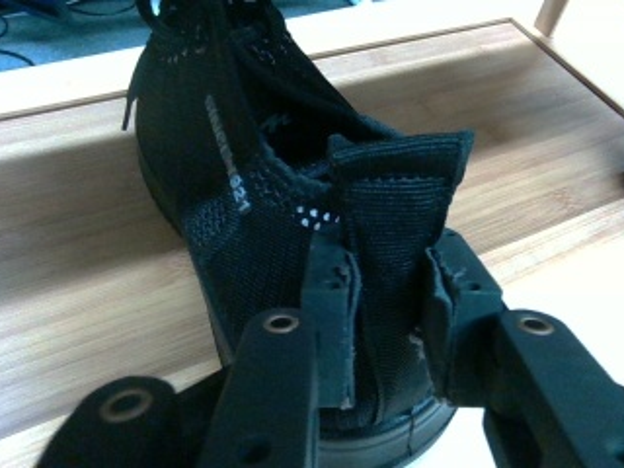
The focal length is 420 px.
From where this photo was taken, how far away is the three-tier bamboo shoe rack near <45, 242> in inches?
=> About 8.4 inches.
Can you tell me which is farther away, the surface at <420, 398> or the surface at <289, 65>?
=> The surface at <289, 65>.
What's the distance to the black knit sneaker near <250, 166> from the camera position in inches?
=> About 4.8 inches.
